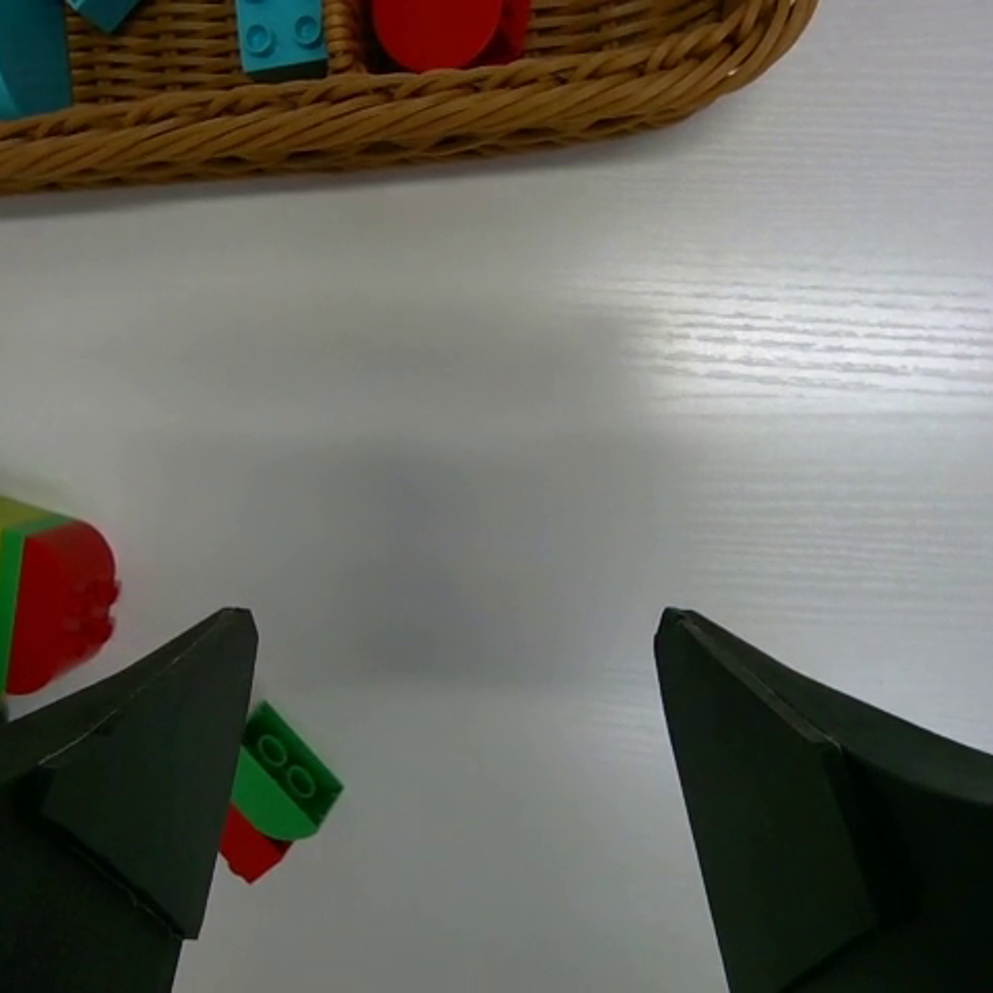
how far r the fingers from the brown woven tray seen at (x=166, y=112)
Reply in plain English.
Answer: 0.173 m from the fingertips.
